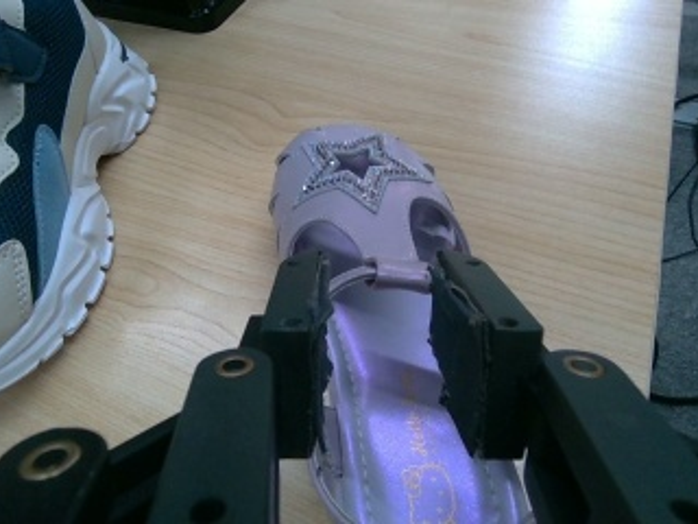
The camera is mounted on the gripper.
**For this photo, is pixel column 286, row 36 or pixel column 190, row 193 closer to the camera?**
pixel column 190, row 193

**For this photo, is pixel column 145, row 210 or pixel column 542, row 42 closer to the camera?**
pixel column 145, row 210

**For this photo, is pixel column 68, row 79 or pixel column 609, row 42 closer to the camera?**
pixel column 68, row 79

